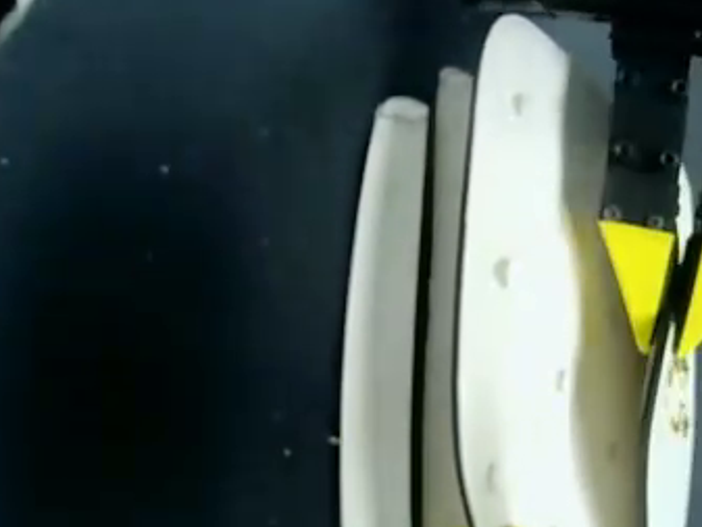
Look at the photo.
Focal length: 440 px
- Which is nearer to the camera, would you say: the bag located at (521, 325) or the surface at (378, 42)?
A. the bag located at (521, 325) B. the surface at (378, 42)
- A
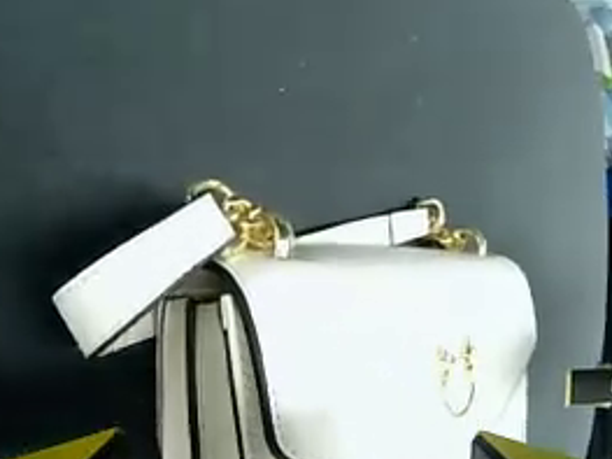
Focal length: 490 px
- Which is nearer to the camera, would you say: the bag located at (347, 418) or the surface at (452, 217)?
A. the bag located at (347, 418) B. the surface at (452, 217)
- A
